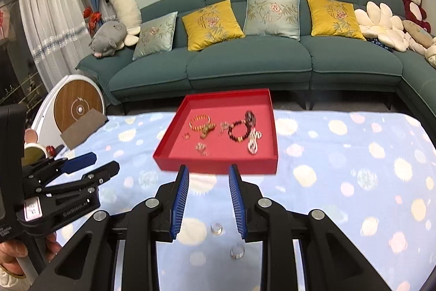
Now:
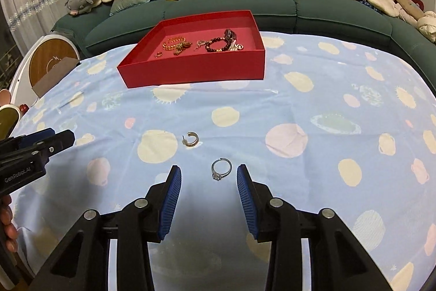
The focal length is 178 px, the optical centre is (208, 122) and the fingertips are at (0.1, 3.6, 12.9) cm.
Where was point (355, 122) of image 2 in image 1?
[345, 211]
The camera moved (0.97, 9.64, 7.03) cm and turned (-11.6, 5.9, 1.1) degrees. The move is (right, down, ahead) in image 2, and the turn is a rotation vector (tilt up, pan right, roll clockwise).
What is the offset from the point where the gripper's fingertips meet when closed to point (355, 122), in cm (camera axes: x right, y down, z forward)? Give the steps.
In image 1: (345, 211)
Lens distortion: too large to triangulate
Depth by eye ≈ 17.5 cm
Right of the camera ≈ 19.5 cm
Down from the camera ≈ 0.0 cm
From the fingertips = (right, down, depth) - fingertips = (19.5, 0.0, 17.5) - (0.1, 3.6, 12.9) = (19.4, -3.6, 4.6) cm
If I closed now, would that point be between the fingertips? no
